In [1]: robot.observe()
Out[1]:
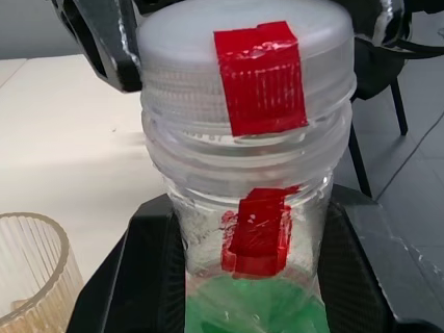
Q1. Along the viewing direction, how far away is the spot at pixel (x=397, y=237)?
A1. 6.9 cm

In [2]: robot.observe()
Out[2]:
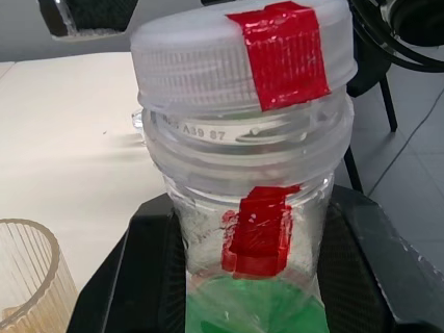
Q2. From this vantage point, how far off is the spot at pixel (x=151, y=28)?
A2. 6.4 cm

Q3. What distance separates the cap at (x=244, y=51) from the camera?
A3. 5.6 cm

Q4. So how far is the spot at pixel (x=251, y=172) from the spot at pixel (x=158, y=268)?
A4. 2.2 cm

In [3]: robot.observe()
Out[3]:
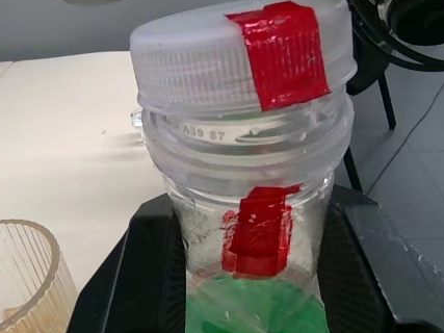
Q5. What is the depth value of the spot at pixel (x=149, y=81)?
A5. 6.5 cm

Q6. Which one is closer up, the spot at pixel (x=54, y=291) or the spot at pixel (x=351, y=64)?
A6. The spot at pixel (x=351, y=64)

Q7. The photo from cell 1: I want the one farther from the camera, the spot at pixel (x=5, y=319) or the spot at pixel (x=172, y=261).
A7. The spot at pixel (x=5, y=319)

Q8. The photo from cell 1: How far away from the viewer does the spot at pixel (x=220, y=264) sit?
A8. 7.9 cm

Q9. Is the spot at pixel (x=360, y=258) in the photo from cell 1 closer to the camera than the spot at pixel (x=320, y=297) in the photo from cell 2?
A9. Yep

